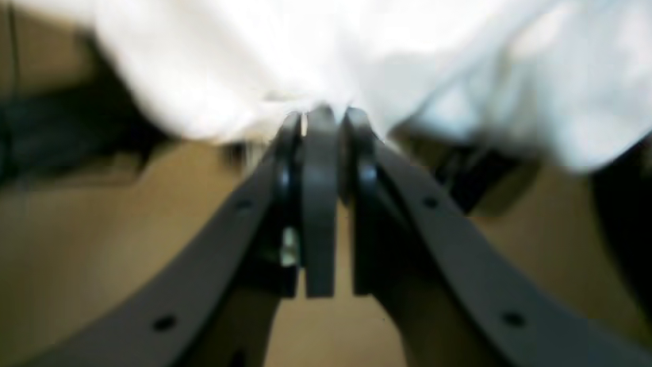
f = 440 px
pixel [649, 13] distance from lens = 15.0 cm
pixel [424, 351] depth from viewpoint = 7.7 cm
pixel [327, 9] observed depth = 15.3 cm
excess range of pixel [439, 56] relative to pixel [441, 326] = 9.4 cm
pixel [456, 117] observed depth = 17.6 cm
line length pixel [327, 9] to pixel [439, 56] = 4.6 cm
